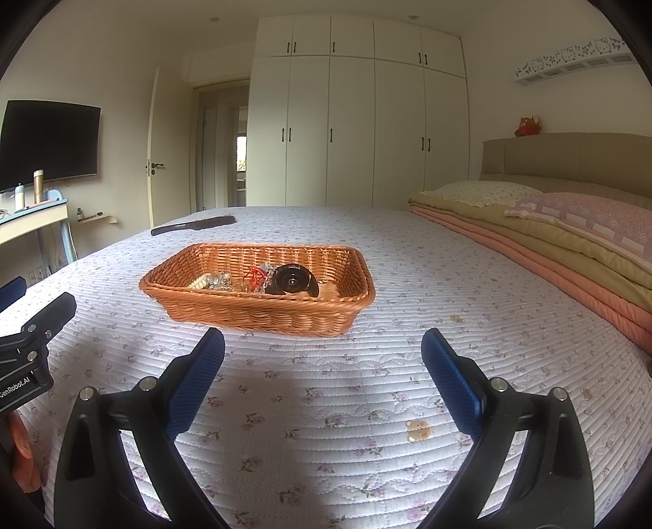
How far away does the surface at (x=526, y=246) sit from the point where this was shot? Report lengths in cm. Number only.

55.9

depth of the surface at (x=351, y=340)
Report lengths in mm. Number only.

279

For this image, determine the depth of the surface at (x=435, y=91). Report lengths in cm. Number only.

179.2

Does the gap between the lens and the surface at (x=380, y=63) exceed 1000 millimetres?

yep

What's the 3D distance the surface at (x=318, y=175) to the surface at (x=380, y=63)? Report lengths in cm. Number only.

128.2

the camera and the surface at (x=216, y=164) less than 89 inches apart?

nope

